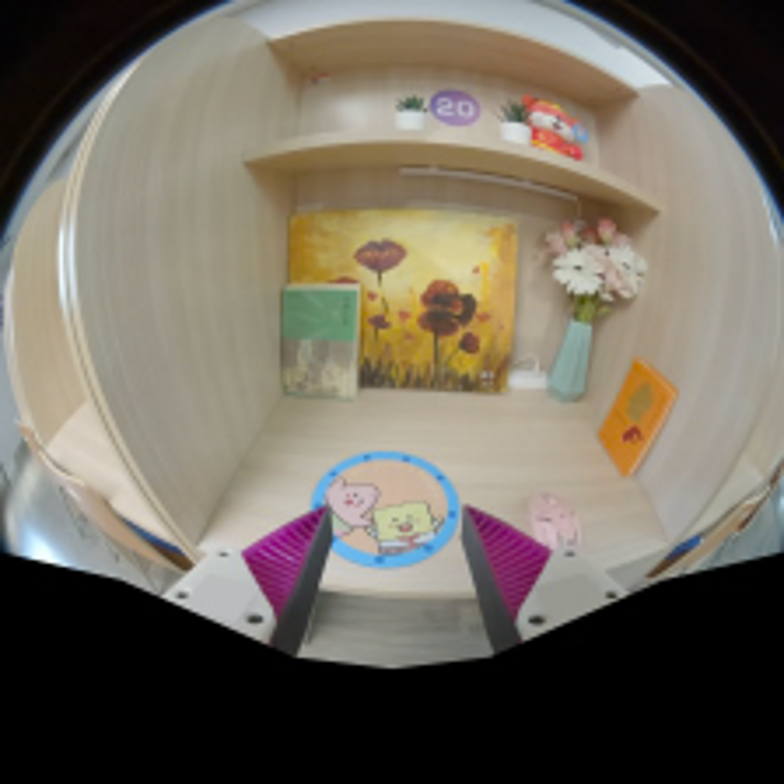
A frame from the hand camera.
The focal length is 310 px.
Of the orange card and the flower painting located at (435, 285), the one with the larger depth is the flower painting.
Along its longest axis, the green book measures 240 millimeters.
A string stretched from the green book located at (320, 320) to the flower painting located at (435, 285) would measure 249 millimeters.
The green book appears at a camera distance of 609 millimeters.
